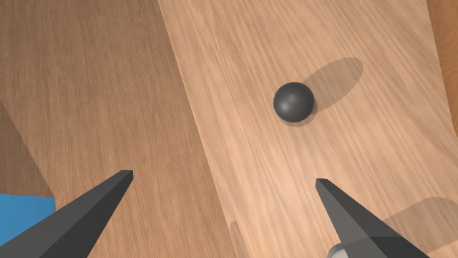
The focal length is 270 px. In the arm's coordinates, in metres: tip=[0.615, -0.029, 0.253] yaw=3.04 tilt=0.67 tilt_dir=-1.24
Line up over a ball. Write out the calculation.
Ball: pixel (293, 102)
Where the gripper would land if it went straight down: (276, 199)
Gap right in the picture ≈ 0.022 m
Gap up in the picture ≈ 0.085 m
Picture right, in the arm's axes = (cos(yaw), sin(yaw)) = (cos(3.04), sin(3.04)) = (-0.995, 0.101)
Picture up, in the arm's axes = (-sin(yaw), cos(yaw)) = (-0.101, -0.995)
Move = gap right * picture right + gap up * picture up = 0.022 * (-0.995, 0.101) + 0.085 * (-0.101, -0.995) = (-0.030, -0.082) m
Target = tip + move = (0.615, -0.029) + (-0.030, -0.082) = (0.585, -0.111) m
Length of the move = sqrt((-0.030)^2 + (-0.082)^2) = 0.087 m
Already lined up (within 0.02 m)? 0.087 >= 0.02, so no
